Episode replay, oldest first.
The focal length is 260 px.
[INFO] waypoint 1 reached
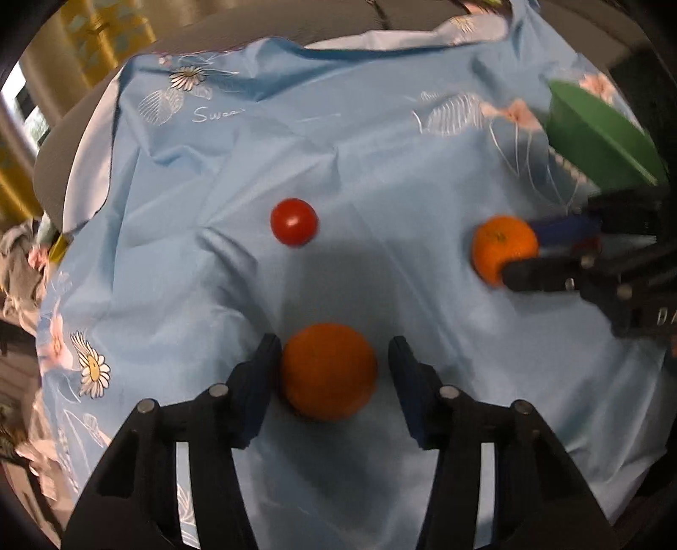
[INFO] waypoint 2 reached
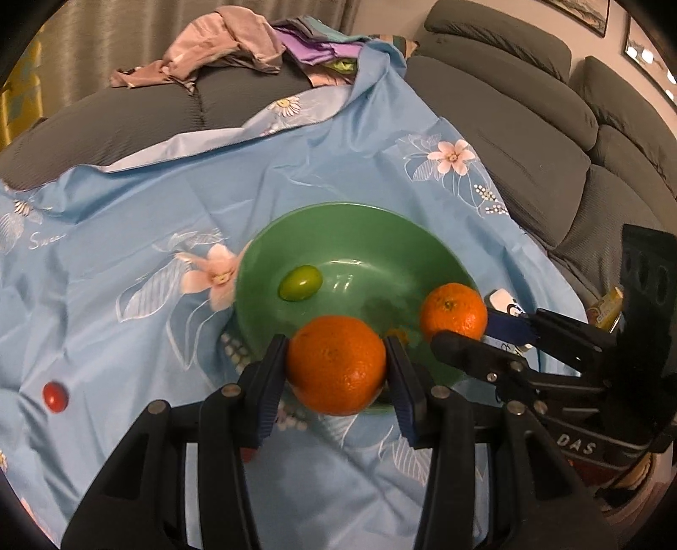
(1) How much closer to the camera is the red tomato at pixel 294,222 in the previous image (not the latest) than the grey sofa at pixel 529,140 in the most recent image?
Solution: 34.1 cm
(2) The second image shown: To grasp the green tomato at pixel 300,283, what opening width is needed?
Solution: around 4.6 cm
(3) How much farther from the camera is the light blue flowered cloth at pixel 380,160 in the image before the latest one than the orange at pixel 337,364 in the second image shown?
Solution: 9.3 cm
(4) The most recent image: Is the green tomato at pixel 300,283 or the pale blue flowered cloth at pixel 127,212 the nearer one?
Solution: the green tomato
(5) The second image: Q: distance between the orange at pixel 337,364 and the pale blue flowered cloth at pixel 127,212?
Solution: around 42.5 cm
